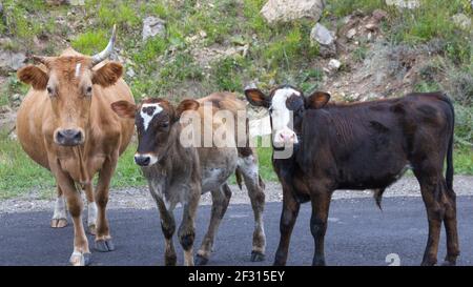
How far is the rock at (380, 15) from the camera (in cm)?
1934.4
